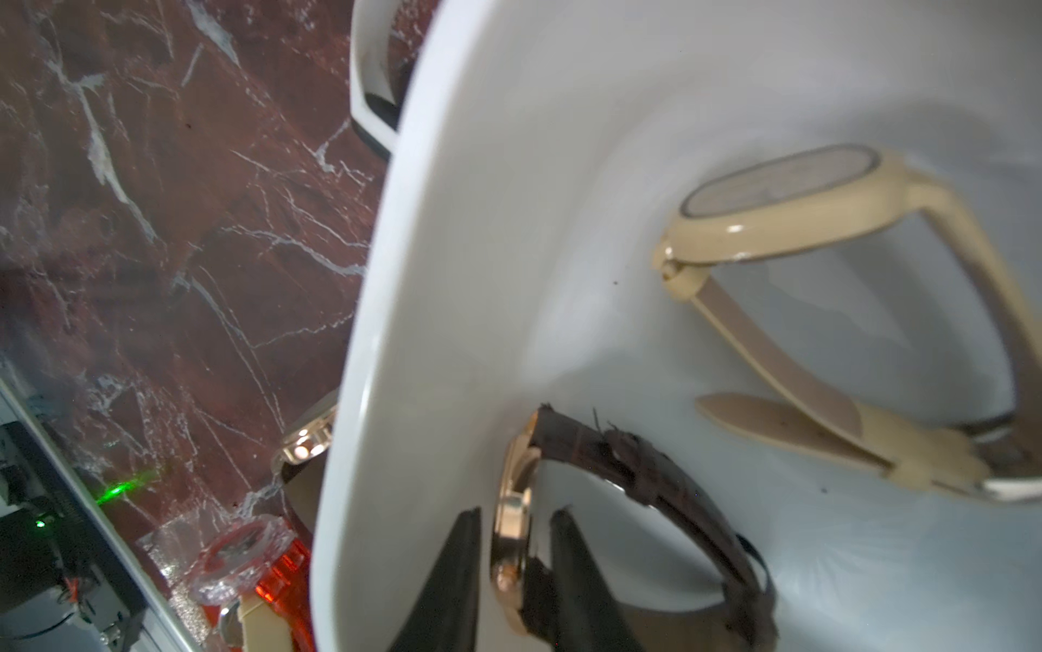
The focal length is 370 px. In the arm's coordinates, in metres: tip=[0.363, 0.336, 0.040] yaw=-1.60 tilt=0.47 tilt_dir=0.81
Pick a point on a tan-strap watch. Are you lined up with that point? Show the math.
Tan-strap watch: pixel (808, 200)
Going straight down, the gripper lands at: (513, 529)
Error right in the picture ≈ 0.050 m
Error up in the picture ≈ 0.072 m
Picture right, in the arm's axes = (cos(yaw), sin(yaw)) = (cos(-1.60), sin(-1.60)) = (-0.029, -1.000)
Picture up, in the arm's axes = (-sin(yaw), cos(yaw)) = (1.000, -0.029)
Move = error right × picture right + error up × picture up = 0.050 × (-0.029, -1.000) + 0.072 × (1.000, -0.029) = (0.071, -0.052) m
Target = tip + move = (0.363, 0.336) + (0.071, -0.052) = (0.434, 0.284) m
Length of the move = √(0.071² + (-0.052)²) = 0.088 m
Lined up (within 0.02 m)? 0.088 ≥ 0.02, so no
